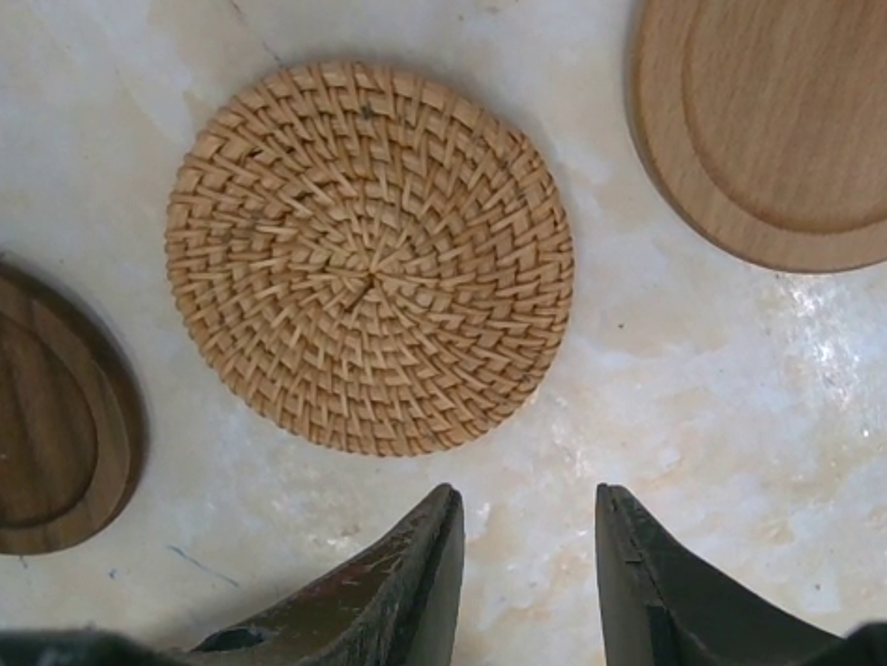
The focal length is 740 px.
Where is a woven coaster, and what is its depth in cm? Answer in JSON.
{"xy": [371, 247], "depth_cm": 17.8}
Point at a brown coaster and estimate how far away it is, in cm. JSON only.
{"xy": [833, 100], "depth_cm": 16.0}
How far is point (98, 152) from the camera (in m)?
0.175
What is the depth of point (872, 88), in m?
0.159
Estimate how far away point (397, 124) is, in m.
0.165
